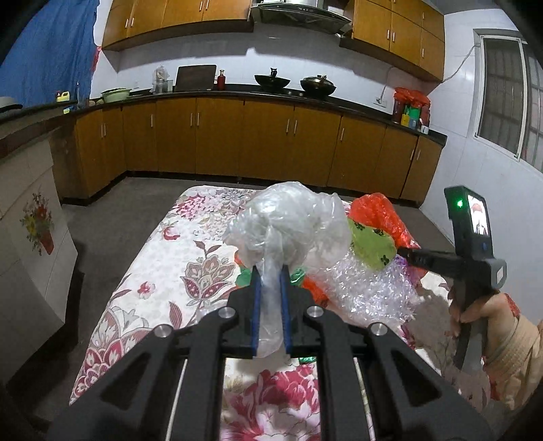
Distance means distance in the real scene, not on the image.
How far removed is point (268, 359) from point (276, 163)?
1.58 m

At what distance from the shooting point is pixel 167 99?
4.314ft

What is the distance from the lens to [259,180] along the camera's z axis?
1755mm

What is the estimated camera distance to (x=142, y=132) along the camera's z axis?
1.44m

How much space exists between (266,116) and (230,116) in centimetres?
27.0

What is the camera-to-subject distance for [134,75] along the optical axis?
154.3 centimetres

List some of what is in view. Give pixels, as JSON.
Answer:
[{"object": "clear plastic bag", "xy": [288, 221]}]

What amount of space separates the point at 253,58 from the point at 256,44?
6.43 inches

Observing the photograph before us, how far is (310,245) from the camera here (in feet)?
0.40

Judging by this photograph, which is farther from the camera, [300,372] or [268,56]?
[268,56]

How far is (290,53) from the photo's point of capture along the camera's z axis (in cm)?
154.6

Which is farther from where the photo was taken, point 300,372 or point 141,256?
point 141,256

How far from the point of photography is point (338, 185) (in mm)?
1735

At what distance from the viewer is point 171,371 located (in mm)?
52

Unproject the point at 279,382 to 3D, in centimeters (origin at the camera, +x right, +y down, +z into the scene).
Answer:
(0.9, 15.8, 15.9)

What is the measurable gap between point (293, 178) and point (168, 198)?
1.01 metres

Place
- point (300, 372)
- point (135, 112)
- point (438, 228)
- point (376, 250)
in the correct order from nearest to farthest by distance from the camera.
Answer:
1. point (300, 372)
2. point (376, 250)
3. point (135, 112)
4. point (438, 228)

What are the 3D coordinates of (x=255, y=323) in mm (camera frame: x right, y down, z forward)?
(-6, 40, 75)
